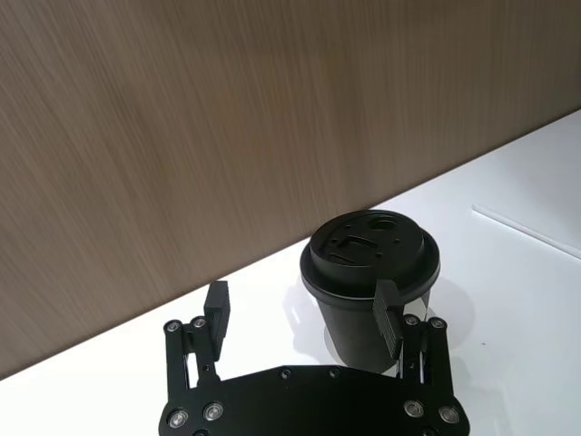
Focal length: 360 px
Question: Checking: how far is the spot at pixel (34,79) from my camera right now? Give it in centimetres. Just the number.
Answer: 27.2

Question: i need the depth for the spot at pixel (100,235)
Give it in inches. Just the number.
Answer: 13.5

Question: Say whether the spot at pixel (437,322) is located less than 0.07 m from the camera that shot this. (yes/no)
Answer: No

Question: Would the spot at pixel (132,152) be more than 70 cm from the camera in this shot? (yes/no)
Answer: No

